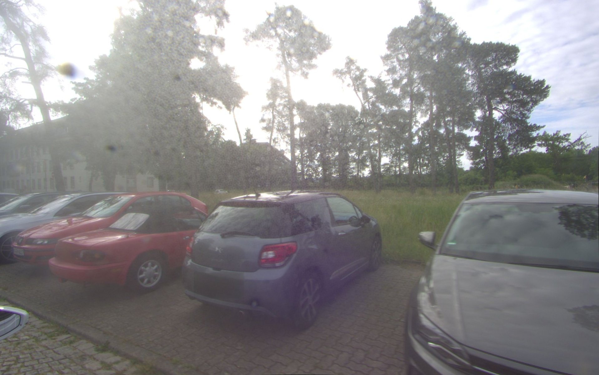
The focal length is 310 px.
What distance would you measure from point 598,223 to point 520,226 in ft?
2.38

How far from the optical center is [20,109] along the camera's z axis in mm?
24254

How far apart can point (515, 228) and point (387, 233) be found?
3.28 m

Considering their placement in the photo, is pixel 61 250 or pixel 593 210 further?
pixel 61 250

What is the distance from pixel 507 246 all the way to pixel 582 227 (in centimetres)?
65

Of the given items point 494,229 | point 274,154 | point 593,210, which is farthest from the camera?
point 274,154

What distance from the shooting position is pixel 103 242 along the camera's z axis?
430 centimetres

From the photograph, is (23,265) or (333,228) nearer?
(333,228)

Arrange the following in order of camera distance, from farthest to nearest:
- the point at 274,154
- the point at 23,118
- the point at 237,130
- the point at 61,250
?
the point at 274,154 → the point at 237,130 → the point at 23,118 → the point at 61,250

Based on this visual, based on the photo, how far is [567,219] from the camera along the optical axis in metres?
3.05

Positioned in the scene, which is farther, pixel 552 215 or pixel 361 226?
pixel 361 226

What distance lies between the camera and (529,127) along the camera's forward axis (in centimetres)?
3740

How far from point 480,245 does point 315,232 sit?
72.9 inches

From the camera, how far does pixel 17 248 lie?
225 inches

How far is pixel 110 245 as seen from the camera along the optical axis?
4.28 meters

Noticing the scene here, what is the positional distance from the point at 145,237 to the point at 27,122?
2853 cm

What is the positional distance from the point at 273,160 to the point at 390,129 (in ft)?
73.4

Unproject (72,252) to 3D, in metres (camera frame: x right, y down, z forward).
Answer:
(-3.20, 0.79, 4.31)

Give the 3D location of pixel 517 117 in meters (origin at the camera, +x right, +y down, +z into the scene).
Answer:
(28.17, -9.44, 39.60)

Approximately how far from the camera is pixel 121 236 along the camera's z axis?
4536 mm

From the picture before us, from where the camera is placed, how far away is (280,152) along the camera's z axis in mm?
61619

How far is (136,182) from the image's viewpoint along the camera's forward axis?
211ft

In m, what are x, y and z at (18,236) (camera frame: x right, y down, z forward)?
(-5.57, 0.82, 6.06)
